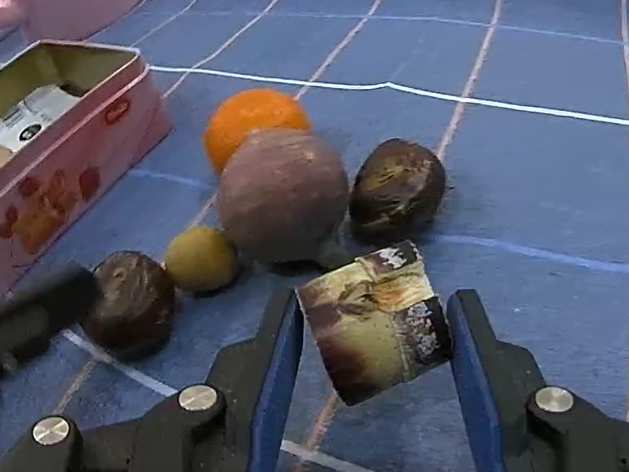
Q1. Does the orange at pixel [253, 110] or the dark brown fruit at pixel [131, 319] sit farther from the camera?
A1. the orange

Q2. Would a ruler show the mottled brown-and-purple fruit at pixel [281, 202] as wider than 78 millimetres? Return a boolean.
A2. false

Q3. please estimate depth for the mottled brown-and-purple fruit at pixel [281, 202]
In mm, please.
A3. 155 millimetres

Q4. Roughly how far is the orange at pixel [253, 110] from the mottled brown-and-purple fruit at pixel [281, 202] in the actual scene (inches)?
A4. 2.6 inches

